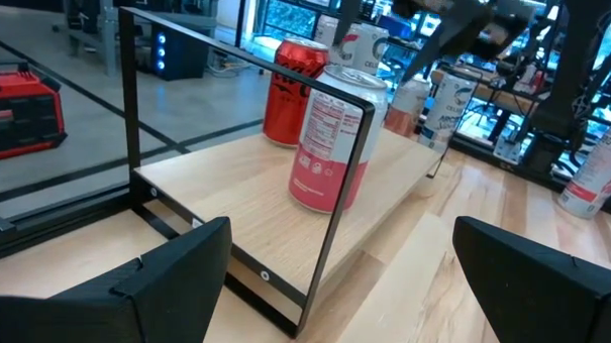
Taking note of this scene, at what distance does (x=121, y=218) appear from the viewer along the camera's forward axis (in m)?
0.310

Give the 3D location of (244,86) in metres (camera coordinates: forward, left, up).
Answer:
(3.414, 0.627, 0.884)

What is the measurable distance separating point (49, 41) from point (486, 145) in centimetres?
371.2

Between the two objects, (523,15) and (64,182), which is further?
(64,182)

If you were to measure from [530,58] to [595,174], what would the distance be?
149.4cm

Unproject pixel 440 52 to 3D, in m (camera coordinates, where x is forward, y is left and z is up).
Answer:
(0.254, -0.106, 0.093)

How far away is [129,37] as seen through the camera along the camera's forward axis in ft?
0.805

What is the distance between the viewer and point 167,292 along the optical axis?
0.069m

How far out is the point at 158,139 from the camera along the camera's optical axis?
6.732 ft

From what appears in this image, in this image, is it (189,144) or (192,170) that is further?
(189,144)

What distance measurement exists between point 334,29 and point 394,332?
1.158 ft

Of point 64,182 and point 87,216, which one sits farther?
point 64,182

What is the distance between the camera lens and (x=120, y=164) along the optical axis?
1.718 metres

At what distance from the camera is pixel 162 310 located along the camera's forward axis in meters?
0.067

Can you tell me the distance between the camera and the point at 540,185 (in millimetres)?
665

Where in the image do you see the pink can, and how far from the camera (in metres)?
(330, 141), 0.284 metres

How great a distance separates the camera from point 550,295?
2.65 inches

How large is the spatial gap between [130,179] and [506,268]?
31.2 centimetres
